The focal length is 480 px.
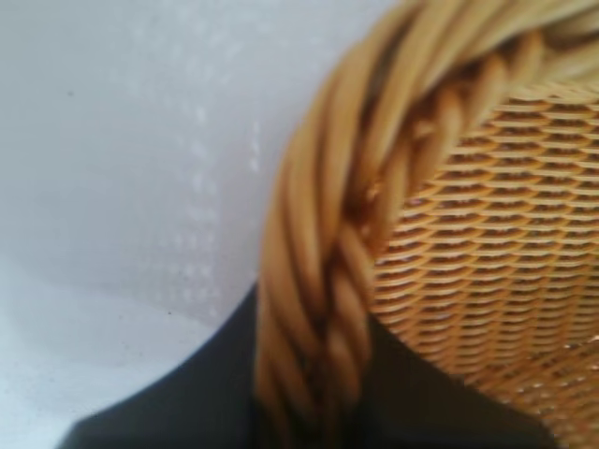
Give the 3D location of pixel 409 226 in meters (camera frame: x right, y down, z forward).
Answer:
(0.035, 0.005, 0.164)

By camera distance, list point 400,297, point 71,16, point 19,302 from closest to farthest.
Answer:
point 71,16, point 19,302, point 400,297

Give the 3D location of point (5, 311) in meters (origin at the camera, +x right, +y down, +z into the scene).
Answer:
(-0.095, 0.031, 0.154)

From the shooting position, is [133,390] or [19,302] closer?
[19,302]

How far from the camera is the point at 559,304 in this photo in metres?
0.190

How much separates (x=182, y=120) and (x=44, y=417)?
0.120 metres

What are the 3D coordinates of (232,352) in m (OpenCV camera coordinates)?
(-0.012, 0.024, 0.083)

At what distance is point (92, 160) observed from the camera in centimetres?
14.2

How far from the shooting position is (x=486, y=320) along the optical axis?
0.607 ft

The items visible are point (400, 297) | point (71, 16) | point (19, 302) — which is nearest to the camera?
point (71, 16)

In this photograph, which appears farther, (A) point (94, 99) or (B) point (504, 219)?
(B) point (504, 219)

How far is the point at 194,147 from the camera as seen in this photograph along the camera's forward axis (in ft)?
0.492

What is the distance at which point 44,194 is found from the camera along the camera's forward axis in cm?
14.2

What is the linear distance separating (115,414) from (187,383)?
0.49 inches

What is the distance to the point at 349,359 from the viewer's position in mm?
81

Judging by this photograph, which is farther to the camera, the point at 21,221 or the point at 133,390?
the point at 133,390

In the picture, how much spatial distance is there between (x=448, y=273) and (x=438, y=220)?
0.022m

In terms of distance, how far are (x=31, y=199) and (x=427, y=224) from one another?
0.408 feet

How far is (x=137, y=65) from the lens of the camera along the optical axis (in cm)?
13.5

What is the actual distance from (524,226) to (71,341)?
16.4cm

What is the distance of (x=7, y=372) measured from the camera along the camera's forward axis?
163mm

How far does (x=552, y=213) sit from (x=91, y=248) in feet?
0.523

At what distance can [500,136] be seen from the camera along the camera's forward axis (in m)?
0.162
